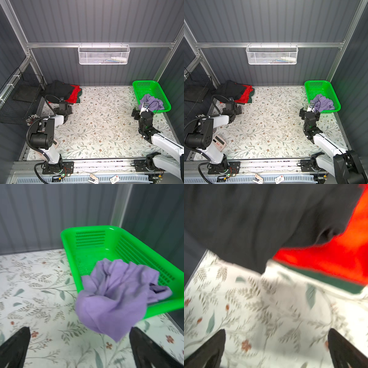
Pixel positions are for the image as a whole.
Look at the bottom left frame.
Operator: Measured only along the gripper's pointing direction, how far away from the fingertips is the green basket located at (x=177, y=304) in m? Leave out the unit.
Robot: 0.09
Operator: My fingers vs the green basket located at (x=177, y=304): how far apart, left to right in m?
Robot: right: 0.18
